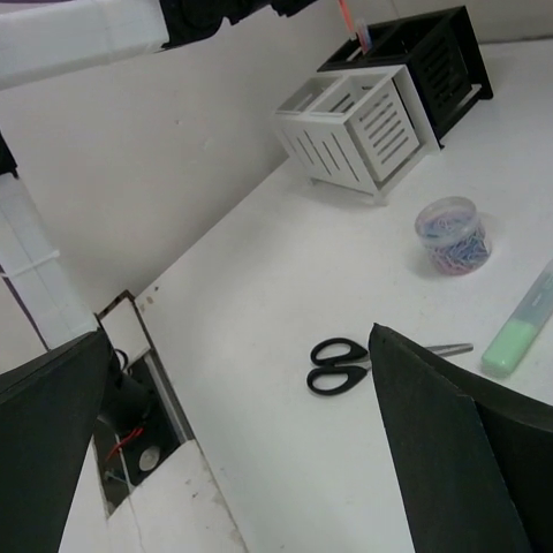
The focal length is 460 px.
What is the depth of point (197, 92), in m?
0.779
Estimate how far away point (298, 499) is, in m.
0.388
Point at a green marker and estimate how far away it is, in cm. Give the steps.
Pixel: (509, 346)
Endpoints: (517, 307), (542, 325)
Size in pixels = √((542 − 517)² + (325 − 307)²) = 31 px
Actual size ≈ 2.4 cm
Distance = focal length × actual size / size in pixels = 460 × 2.4 / 31 = 35.6 cm
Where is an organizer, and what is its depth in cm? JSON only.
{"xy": [434, 43], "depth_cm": 53.9}
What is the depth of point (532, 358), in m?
0.352
